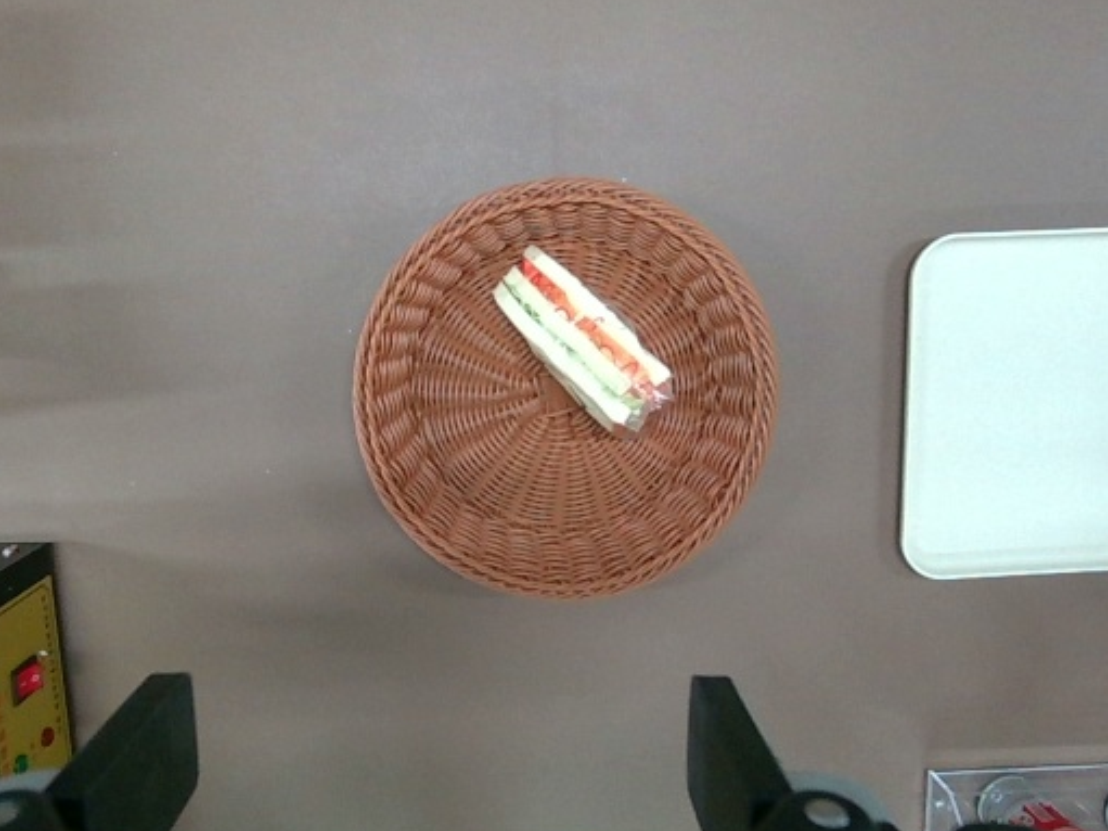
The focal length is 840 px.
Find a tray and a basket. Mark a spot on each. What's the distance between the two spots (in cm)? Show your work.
Tray: pixel (1059, 395), depth: about 64.0 cm
Basket: pixel (462, 471), depth: about 62.9 cm
Difference in the image plane: about 45.9 cm
Depth difference = 64.0 - 62.9 = 1.1 cm
Distance = sqrt(difference in the image plane^2 + depth difference^2) = sqrt(45.9^2 + 1.1^2) = 45.9 cm
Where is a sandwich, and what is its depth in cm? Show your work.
Pixel: (582, 339)
Edge pixels: (552, 368), (612, 312)
Apparent span = sqrt((612 - 552)^2 + (368 - 312)^2) = 82 px
Real span: about 5.2 cm
Depth = focal length * real span / apparent span = 840 * 5.2 / 82 = 53.3 cm
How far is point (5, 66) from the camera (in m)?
0.588
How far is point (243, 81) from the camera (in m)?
0.593
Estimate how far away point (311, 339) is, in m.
0.623
